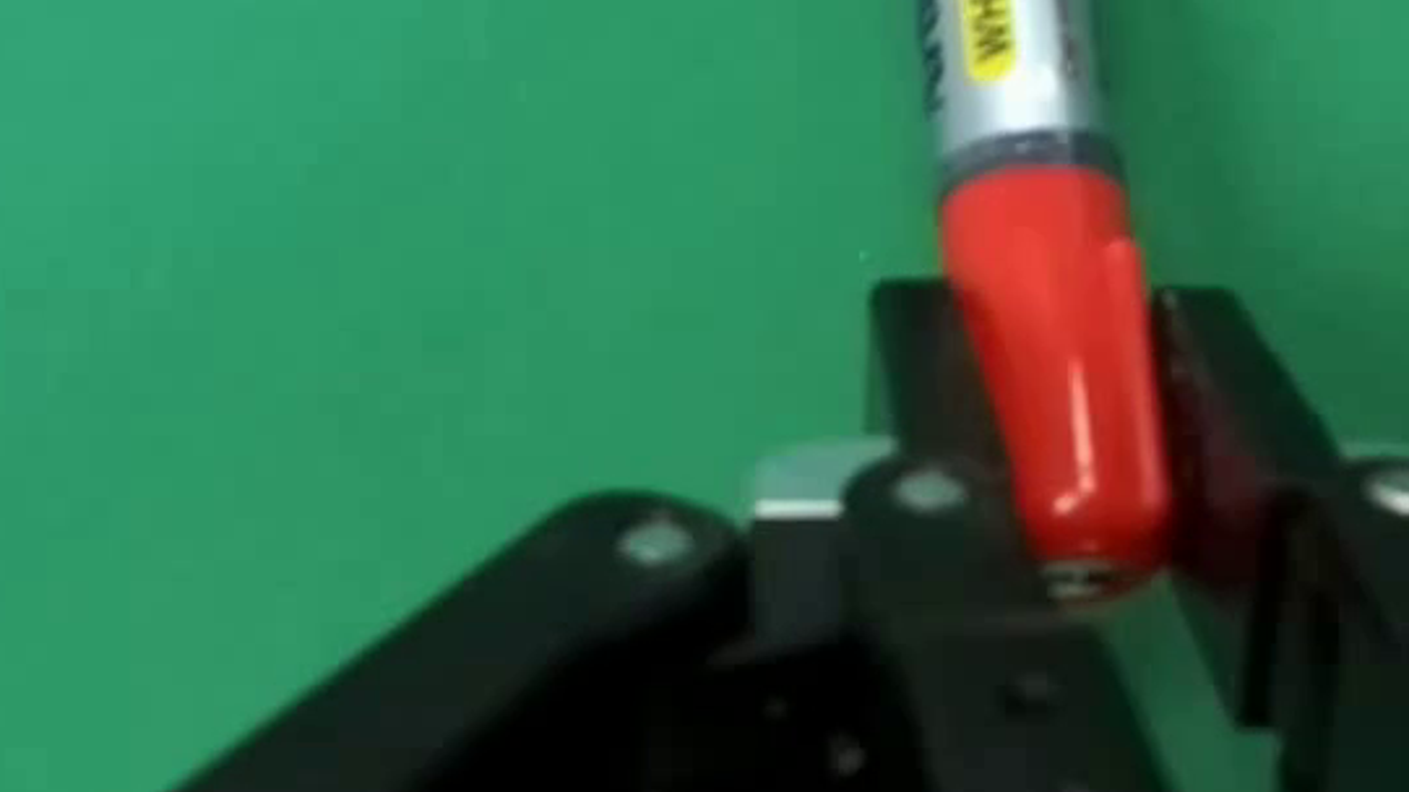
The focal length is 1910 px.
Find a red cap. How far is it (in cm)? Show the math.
Pixel: (1043, 259)
Edges: (1015, 168), (1132, 579)
Size in the image = sqrt((1132 - 1015)^2 + (579 - 168)^2) = 427 px
True size: about 3.9 cm
Depth = focal length * true size / size in the image = 1910 * 3.9 / 427 = 17.4 cm
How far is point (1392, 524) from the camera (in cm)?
12.4
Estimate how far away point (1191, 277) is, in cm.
20.5
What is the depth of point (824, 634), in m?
0.121
